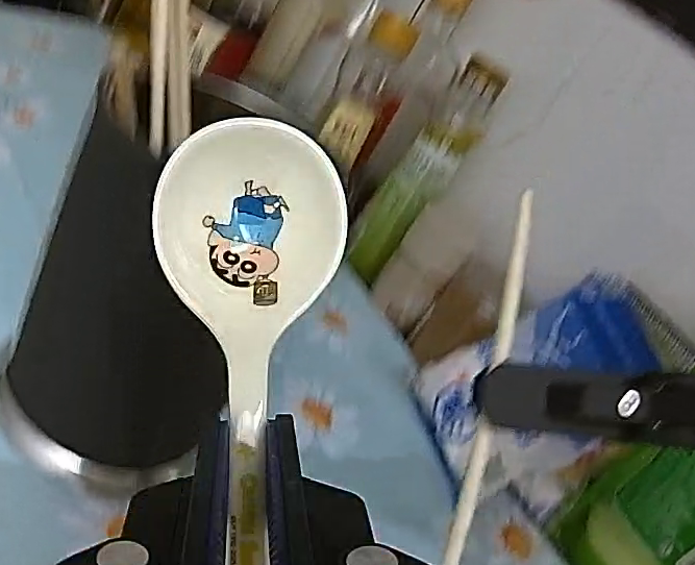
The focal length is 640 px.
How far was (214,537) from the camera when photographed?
86 mm

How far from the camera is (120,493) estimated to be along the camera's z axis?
0.892ft

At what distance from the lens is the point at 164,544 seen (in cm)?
8.3

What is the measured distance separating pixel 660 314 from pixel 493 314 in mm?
122

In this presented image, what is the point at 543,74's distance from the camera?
0.48m

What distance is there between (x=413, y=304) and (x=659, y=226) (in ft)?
0.64

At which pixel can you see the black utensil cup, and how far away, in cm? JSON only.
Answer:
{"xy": [105, 354], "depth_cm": 23.0}

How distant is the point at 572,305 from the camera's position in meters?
0.43

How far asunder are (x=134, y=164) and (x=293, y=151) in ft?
0.26

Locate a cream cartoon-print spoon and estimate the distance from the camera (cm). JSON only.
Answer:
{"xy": [248, 229], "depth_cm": 13.3}

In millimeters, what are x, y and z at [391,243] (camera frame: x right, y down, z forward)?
(35, -31, 512)

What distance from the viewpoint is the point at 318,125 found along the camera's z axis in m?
0.49

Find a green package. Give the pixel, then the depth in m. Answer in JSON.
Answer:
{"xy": [665, 517], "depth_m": 0.367}

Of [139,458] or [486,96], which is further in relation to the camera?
[486,96]

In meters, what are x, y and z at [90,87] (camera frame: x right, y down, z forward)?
(-0.244, -0.190, 0.565)

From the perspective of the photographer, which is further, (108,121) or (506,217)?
(506,217)

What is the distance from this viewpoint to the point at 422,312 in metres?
0.49

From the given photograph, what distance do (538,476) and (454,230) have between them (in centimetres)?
19.0

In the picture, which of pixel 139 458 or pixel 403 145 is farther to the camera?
pixel 403 145

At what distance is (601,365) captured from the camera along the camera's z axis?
401 millimetres
